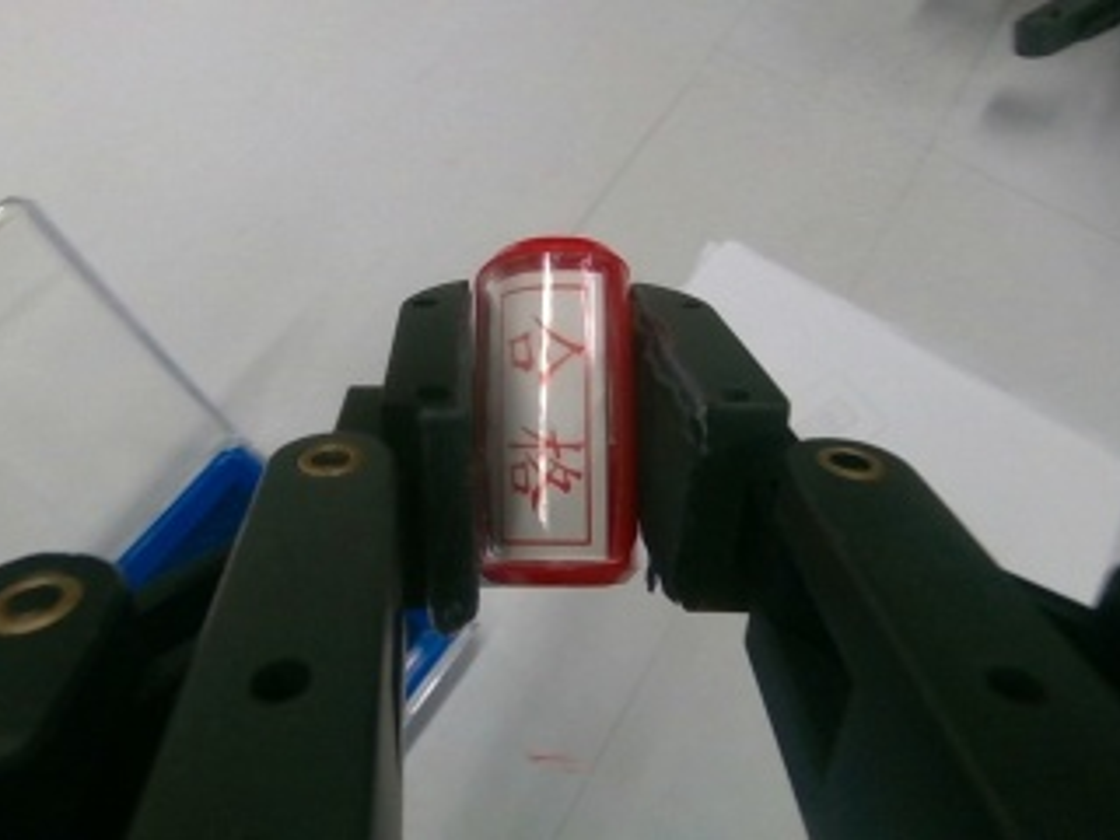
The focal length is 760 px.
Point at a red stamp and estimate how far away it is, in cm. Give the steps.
Position in the image: (554, 421)
Edge pixels: (554, 239), (554, 586)
Span in the image = 586 - 239 = 347 px
Real span: about 4.8 cm
Distance from the camera = focal length * real span / span in the image = 760 * 4.8 / 347 = 10.5 cm
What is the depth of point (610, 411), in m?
0.10
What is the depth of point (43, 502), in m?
0.22
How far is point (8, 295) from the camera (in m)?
0.25
